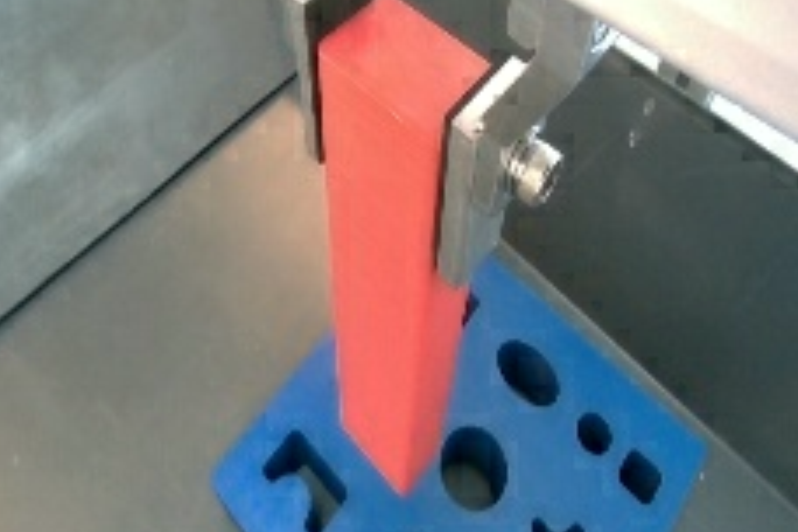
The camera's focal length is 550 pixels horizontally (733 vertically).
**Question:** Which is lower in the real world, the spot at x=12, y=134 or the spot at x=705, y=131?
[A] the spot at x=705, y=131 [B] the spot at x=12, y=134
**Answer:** B

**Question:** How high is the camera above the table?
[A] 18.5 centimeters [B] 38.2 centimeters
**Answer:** B

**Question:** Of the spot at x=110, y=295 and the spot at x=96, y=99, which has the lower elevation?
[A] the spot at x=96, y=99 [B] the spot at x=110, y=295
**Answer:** B

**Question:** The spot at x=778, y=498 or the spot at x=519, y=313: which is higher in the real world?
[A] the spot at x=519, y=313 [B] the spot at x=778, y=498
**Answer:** A

